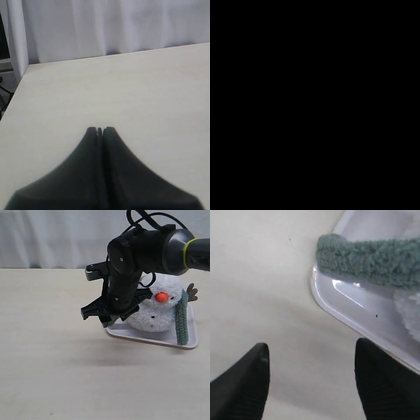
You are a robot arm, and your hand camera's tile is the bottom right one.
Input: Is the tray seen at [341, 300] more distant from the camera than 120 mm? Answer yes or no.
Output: Yes
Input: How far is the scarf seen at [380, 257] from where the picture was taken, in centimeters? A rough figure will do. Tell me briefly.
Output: The scarf seen at [380, 257] lies at roughly 12 cm from the camera.
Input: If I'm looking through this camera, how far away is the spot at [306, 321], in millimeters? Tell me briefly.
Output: Relative to the camera, the spot at [306, 321] sits at a depth of 213 mm.
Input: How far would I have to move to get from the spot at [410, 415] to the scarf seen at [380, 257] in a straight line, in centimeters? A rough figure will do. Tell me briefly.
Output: Going straight from the spot at [410, 415] to the scarf seen at [380, 257] covers 8 cm.
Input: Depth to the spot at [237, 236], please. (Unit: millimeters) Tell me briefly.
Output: Seen from the camera, the spot at [237, 236] lies at a depth of 199 mm.
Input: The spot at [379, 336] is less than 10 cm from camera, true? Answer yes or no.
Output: No
